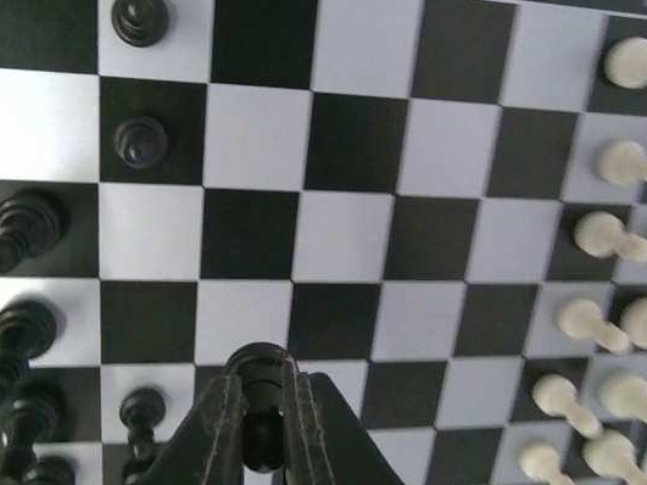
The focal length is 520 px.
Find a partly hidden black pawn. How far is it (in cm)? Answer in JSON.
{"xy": [139, 6], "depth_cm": 13.9}
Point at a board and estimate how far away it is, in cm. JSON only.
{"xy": [375, 92], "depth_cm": 16.5}
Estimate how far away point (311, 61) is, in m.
0.16
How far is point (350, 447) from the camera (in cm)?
6.5
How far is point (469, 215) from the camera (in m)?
0.18
